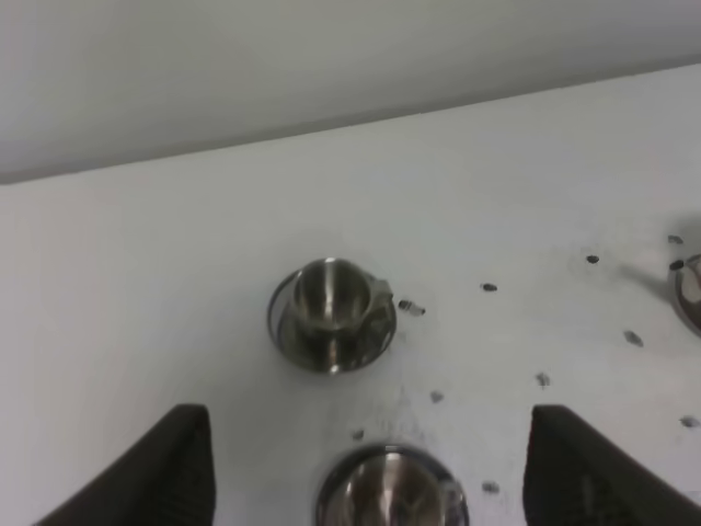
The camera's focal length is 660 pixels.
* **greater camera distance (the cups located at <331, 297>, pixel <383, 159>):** pixel <383, 159>
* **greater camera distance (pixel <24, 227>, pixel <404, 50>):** pixel <404, 50>
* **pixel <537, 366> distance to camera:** 490 millimetres
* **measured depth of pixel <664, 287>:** 536 millimetres
